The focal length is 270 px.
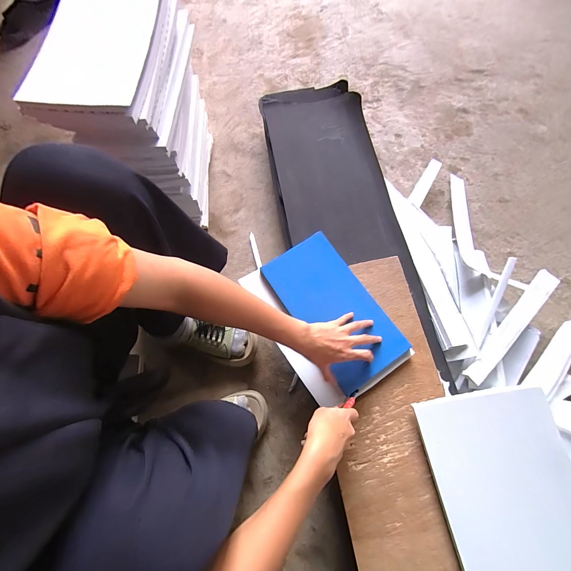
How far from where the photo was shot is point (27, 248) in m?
0.18

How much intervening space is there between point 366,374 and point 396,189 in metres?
0.49

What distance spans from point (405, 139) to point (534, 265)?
45.2 cm

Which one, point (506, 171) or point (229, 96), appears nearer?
point (506, 171)

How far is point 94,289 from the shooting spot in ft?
0.68

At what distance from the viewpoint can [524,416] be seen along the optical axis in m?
0.44

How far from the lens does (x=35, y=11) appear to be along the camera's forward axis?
35.64 inches

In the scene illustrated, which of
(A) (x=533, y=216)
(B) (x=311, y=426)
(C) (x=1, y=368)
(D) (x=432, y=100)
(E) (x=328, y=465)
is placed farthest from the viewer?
(D) (x=432, y=100)

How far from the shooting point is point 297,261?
0.54 m

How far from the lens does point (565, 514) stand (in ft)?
1.37

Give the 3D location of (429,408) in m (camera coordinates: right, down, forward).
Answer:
(0.248, 0.212, 0.469)

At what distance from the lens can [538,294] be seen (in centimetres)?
54.5

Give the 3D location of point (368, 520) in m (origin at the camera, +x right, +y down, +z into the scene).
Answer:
(0.133, 0.375, 0.433)

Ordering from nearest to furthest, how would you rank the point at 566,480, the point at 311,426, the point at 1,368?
the point at 1,368
the point at 311,426
the point at 566,480

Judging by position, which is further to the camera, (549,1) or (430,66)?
(549,1)

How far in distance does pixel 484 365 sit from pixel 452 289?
0.498 ft

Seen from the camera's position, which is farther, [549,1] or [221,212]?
[549,1]

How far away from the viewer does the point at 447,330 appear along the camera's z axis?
532 millimetres

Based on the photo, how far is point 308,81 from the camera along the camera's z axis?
2.779 feet

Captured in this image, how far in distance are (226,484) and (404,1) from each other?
1.40 metres

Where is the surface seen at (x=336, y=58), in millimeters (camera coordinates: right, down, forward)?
(160, -721, 862)

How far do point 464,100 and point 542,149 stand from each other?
250 mm

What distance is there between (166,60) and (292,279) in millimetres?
425
